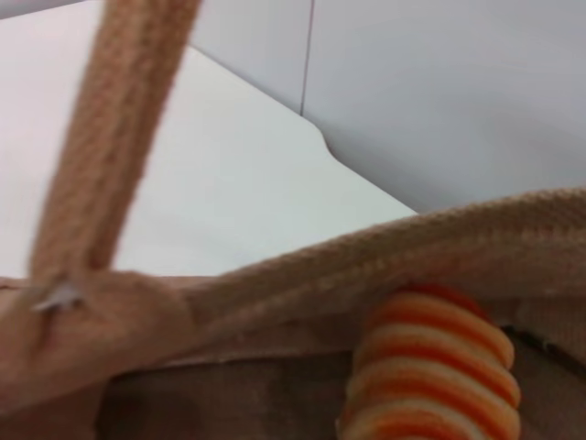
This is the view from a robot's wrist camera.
Work out how far point (245, 19) is from the camera's viewpoint. Use mm.
roughly 544 mm

What's farther from the viewpoint: point (247, 156) or point (206, 88)?
point (206, 88)

Estimate the camera's range to point (345, 47). Use mm.
roughly 460 mm

